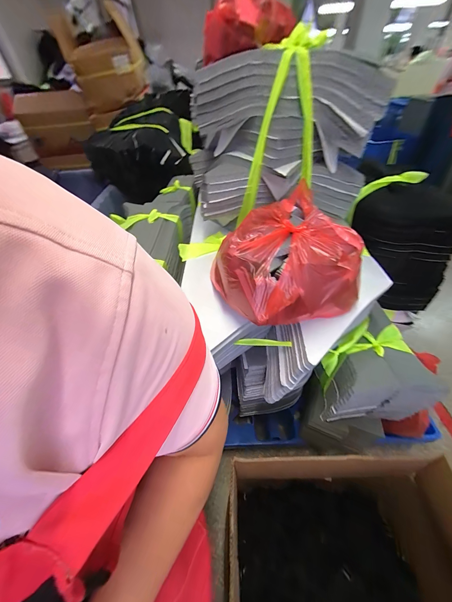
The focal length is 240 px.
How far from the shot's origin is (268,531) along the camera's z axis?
74.5cm

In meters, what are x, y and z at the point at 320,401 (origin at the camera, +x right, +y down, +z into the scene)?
(0.304, 0.322, 0.759)

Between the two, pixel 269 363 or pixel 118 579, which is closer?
pixel 118 579

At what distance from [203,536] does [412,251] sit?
878 millimetres

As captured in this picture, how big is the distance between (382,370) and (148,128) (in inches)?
51.34

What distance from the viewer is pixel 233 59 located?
494mm

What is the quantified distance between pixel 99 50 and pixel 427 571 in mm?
2349

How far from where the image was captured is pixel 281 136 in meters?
0.498

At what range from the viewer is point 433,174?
0.771 meters

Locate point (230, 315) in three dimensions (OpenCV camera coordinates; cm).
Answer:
(1.1, 3.2, 52.1)

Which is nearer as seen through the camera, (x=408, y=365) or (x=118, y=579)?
(x=118, y=579)

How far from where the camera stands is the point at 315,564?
0.638 metres

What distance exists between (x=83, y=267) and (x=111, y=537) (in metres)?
0.269

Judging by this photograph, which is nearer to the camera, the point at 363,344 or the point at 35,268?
the point at 35,268

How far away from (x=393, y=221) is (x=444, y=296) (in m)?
1.284

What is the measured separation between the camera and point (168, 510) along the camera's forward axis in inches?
9.56

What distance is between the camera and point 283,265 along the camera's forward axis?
0.398m

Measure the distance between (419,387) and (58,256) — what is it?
77.8 centimetres

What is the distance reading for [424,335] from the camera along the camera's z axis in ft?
4.555

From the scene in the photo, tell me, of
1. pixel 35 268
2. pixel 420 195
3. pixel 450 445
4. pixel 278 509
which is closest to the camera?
pixel 35 268

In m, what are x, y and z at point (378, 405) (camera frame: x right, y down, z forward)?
(0.423, 0.290, 0.657)

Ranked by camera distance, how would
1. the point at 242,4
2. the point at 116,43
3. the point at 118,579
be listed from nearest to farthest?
1. the point at 118,579
2. the point at 242,4
3. the point at 116,43

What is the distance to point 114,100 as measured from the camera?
1.294m
